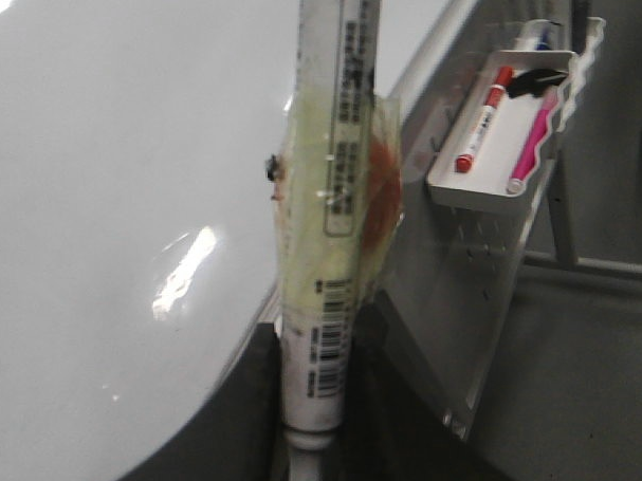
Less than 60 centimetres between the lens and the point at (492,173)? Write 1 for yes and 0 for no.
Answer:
1
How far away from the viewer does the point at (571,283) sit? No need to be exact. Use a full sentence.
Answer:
Relative to the camera, the point at (571,283) sits at a depth of 110 centimetres.
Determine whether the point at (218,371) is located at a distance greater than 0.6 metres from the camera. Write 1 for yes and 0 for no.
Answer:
0
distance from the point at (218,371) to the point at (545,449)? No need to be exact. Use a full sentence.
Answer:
The point at (218,371) and the point at (545,449) are 89 centimetres apart.
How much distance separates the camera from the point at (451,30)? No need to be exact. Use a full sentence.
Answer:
Relative to the camera, the point at (451,30) sits at a depth of 36 centimetres.
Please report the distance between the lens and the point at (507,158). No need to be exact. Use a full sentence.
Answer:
The point at (507,158) appears at a camera distance of 49 centimetres.
